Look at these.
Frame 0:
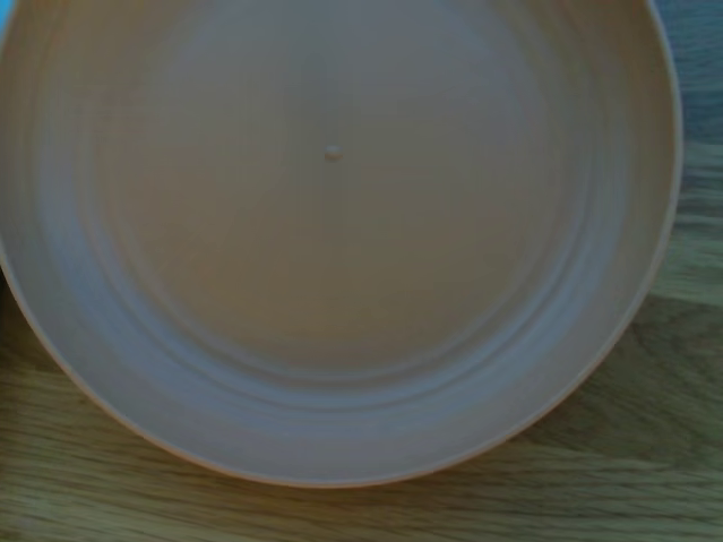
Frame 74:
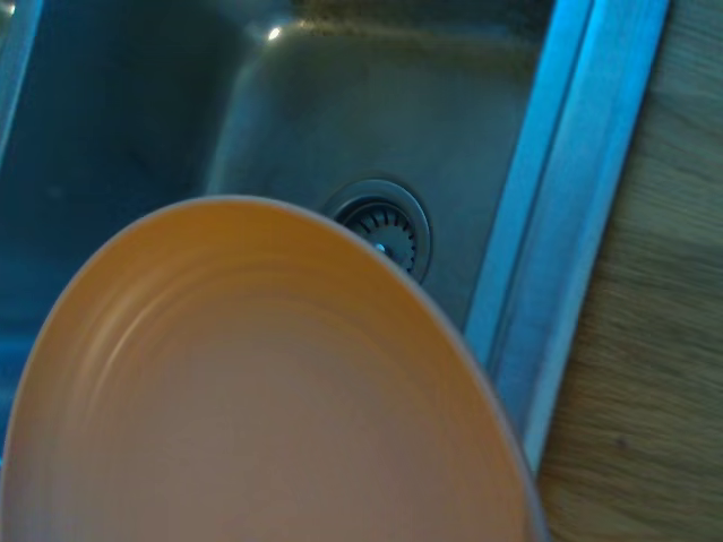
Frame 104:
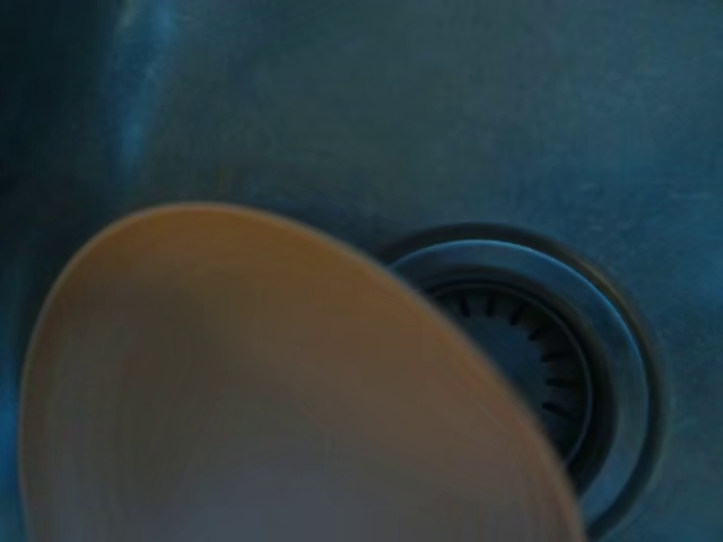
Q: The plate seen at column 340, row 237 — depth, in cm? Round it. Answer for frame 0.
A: 23
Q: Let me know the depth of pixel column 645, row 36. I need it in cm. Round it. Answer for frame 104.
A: 23
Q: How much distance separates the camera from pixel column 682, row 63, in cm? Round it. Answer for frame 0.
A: 23
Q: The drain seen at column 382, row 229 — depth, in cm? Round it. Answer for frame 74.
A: 54
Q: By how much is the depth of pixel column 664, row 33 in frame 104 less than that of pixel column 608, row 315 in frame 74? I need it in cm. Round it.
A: 4
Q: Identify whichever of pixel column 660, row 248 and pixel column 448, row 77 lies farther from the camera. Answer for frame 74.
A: pixel column 448, row 77
